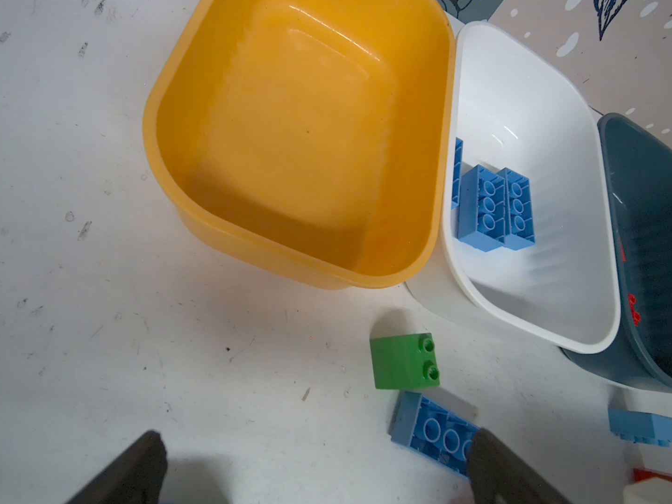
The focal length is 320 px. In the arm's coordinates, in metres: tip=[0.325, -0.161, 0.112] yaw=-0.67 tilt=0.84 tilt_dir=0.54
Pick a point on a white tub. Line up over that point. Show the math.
White tub: at (542, 291)
Spot straight below the gripper: (246, 410)
Gap right in the picture ≈ 0.254 m
Gap up in the picture ≈ 0.082 m
Picture right, in the arm's axes = (cos(yaw), sin(yaw)) = (cos(-0.67), sin(-0.67)) = (0.784, -0.621)
Picture up, in the arm's axes = (-sin(yaw), cos(yaw)) = (0.621, 0.784)
Move = gap right · picture right + gap up · picture up = 0.254 · (0.784, -0.621) + 0.082 · (0.621, 0.784) = (0.250, -0.093) m
Goal = tip + move = (0.325, -0.161) + (0.250, -0.093) = (0.575, -0.254) m
Length of the move = √(0.250² + (-0.093)²) = 0.267 m
Lined up already (within 0.02 m)? 0.267 ≥ 0.02, so no
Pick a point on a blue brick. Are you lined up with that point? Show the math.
Blue brick: at (639, 427)
Spot straight below the gripper: (246, 410)
Gap right in the picture ≈ 0.333 m
Gap up in the picture ≈ -0.026 m
Picture right, in the arm's axes = (cos(yaw), sin(yaw)) = (cos(-0.67), sin(-0.67)) = (0.784, -0.621)
Picture up, in the arm's axes = (-sin(yaw), cos(yaw)) = (0.621, 0.784)
Move = gap right · picture right + gap up · picture up = 0.333 · (0.784, -0.621) + (-0.026) · (0.621, 0.784) = (0.245, -0.227) m
Goal = tip + move = (0.325, -0.161) + (0.245, -0.227) = (0.570, -0.388) m
Length of the move = √(0.245² + (-0.227)²) = 0.334 m
Lined up (within 0.02 m)? 0.334 ≥ 0.02, so no
